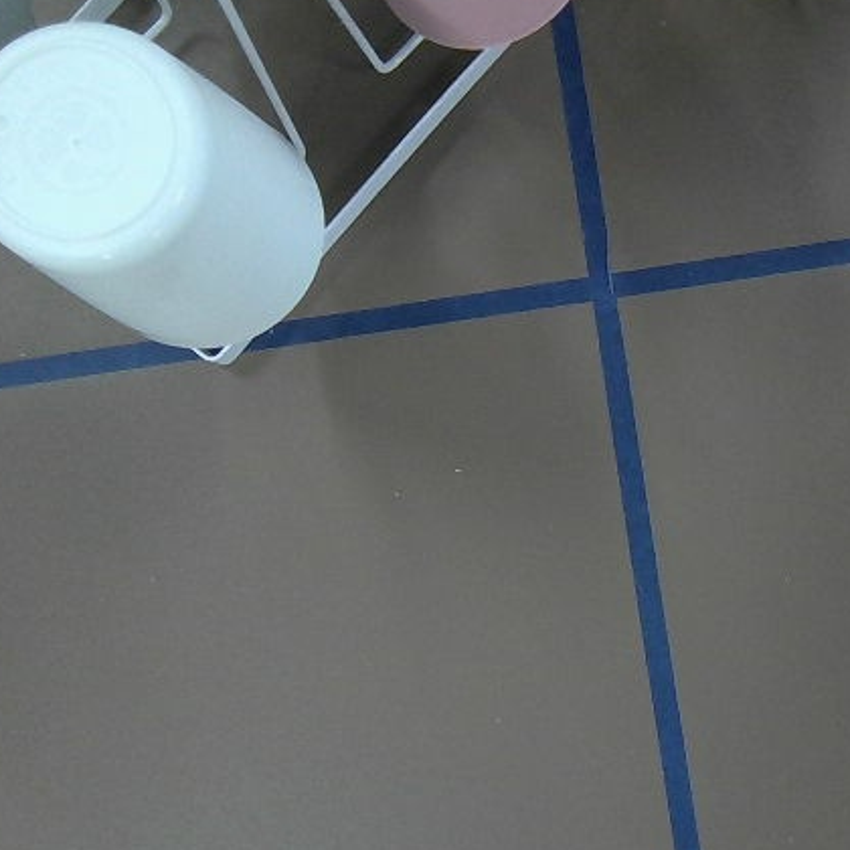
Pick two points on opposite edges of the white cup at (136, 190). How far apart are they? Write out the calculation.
True size ≈ 5.9 cm
Endpoints: (71, 288), (209, 81)
Size in the image = √((209 − 71)² + (288 − 81)²) = 249 px
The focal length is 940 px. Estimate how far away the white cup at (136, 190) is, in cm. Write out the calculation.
Distance = focal length × true size ÷ size in the image = 940 × 5.9 ÷ 249 = 22.3 cm
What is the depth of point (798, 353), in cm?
36.9
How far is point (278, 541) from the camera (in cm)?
36.6
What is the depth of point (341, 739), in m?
0.365
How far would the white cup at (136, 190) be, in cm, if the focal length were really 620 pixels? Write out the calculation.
Distance = focal length × true size ÷ size in the image = 620 × 5.9 ÷ 249 = 14.7 cm
